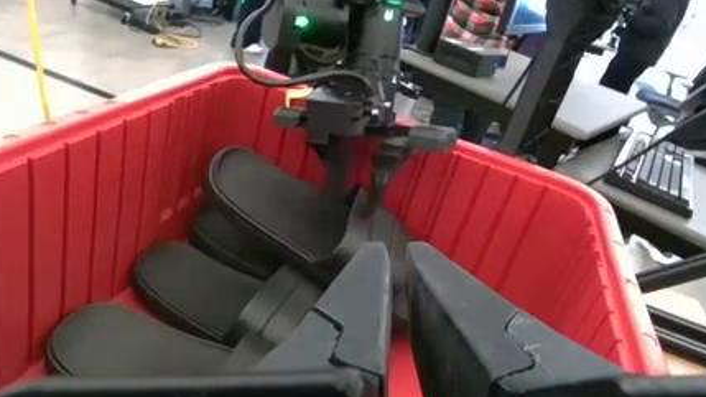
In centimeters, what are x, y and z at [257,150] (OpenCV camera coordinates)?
(-10.6, -5.3, 58.7)

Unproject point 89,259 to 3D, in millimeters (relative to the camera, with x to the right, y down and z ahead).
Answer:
(-212, 49, 430)

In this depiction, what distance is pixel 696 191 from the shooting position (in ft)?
3.659

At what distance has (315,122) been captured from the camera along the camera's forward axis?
478 millimetres

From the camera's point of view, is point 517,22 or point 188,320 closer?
point 188,320

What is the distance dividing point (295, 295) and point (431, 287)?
0.428 meters

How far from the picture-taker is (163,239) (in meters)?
0.546

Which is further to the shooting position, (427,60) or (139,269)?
(427,60)

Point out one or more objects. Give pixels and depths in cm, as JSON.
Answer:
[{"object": "table", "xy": [588, 109], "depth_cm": 122.5}]

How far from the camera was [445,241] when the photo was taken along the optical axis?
1.923ft

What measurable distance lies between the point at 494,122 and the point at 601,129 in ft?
0.725

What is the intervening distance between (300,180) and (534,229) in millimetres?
252

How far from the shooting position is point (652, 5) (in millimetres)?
2849

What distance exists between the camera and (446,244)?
587mm

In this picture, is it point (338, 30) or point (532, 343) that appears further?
point (338, 30)

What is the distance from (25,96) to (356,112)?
281.3 cm

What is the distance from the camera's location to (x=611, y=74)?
309.5 cm

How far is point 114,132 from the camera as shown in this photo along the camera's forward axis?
0.404 metres
